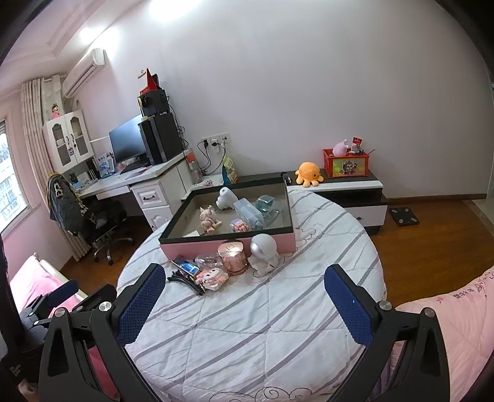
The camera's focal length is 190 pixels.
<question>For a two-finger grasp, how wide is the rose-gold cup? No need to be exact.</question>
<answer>approximately 4 centimetres</answer>
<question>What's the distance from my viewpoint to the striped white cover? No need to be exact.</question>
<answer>approximately 21 centimetres</answer>
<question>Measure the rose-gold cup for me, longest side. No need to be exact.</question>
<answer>approximately 6 centimetres</answer>
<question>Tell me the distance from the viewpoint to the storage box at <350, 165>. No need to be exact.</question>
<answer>approximately 115 centimetres</answer>
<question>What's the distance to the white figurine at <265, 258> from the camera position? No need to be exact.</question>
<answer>approximately 30 centimetres</answer>
